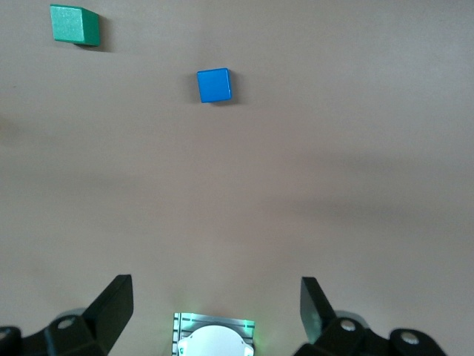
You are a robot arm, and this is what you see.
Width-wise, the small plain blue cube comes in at 5.2 cm.
